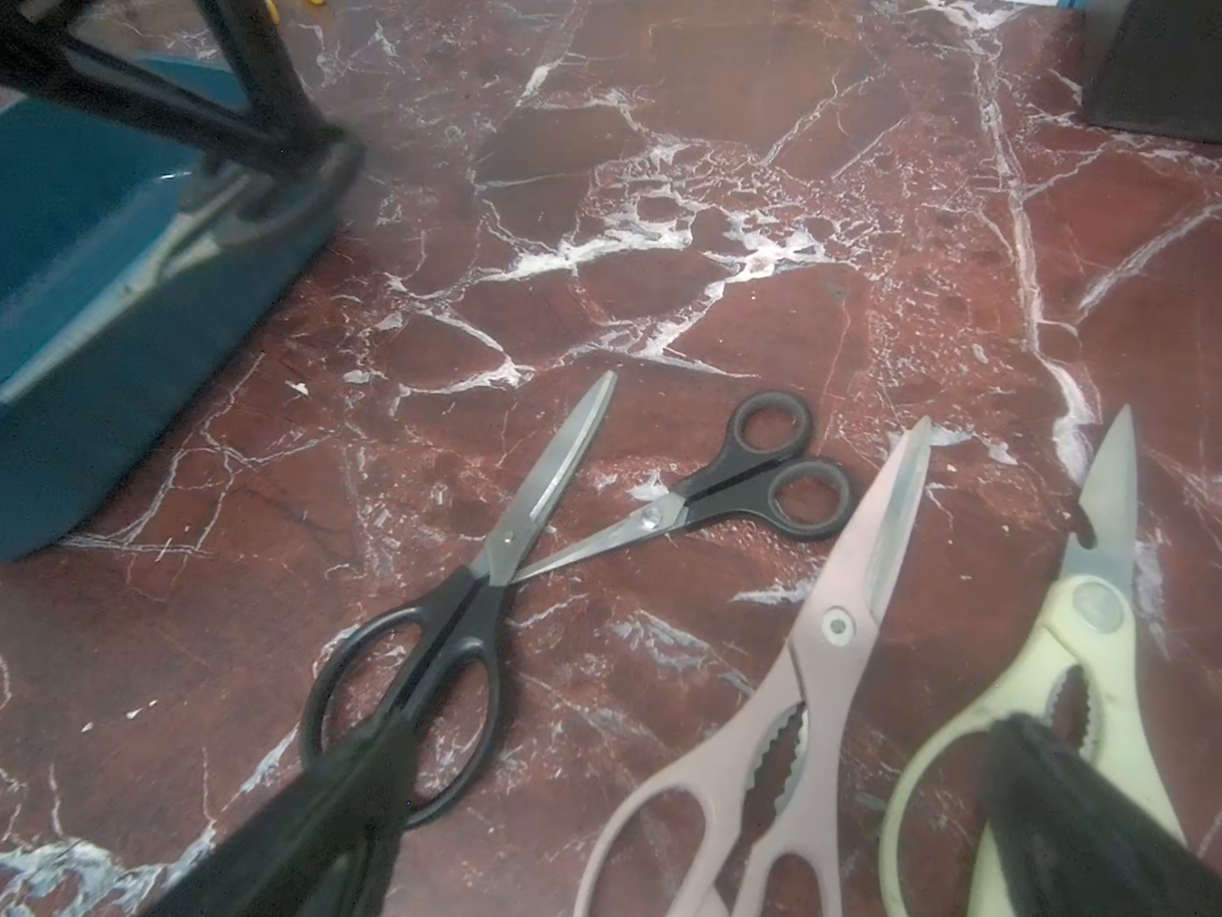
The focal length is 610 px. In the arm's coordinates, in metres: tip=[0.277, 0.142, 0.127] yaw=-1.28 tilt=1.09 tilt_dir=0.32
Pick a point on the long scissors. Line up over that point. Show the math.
Long scissors: at (812, 678)
Going straight down, the gripper lands at: (715, 805)
Offset right in the image ≈ 0.033 m
Offset up in the image ≈ 0.033 m
Image right, in the arm's axes = (cos(yaw), sin(yaw)) = (cos(-1.28), sin(-1.28)) = (0.287, -0.958)
Image up, in the arm's axes = (-sin(yaw), cos(yaw)) = (0.958, 0.287)
Move = offset right × image right + offset up × image up = 0.033 × (0.287, -0.958) + 0.033 × (0.958, 0.287) = (0.041, -0.022) m
Target = tip + move = (0.277, 0.142) + (0.041, -0.022) = (0.318, 0.120) m
Length of the move = √(0.041² + (-0.022)²) = 0.047 m
Lined up before the move (within 0.02 m)? 0.047 ≥ 0.02, so no
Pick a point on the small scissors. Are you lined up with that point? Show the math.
Small scissors: at (735, 487)
Going straight down, the gripper lands at: (715, 805)
Offset right in the image ≈ 0.010 m
Offset up in the image ≈ 0.098 m
Image right, in the arm's axes = (cos(yaw), sin(yaw)) = (cos(-1.28), sin(-1.28)) = (0.287, -0.958)
Image up, in the arm's axes = (-sin(yaw), cos(yaw)) = (0.958, 0.287)
Move = offset right × image right + offset up × image up = 0.010 × (0.287, -0.958) + 0.098 × (0.958, 0.287) = (0.097, 0.019) m
Target = tip + move = (0.277, 0.142) + (0.097, 0.019) = (0.374, 0.161) m
Length of the move = √(0.097² + 0.019²) = 0.099 m
Lined up (within 0.02 m)? 0.099 ≥ 0.02, so no
